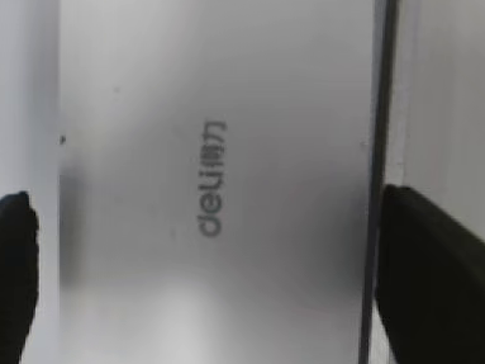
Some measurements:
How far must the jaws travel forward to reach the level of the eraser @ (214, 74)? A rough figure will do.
2 centimetres forward.
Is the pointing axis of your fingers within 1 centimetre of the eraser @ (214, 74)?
No.
